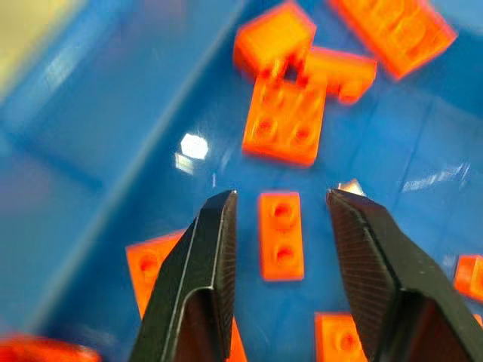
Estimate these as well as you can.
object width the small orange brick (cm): 1.7
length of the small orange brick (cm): 3.4
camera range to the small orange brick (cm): 11.6
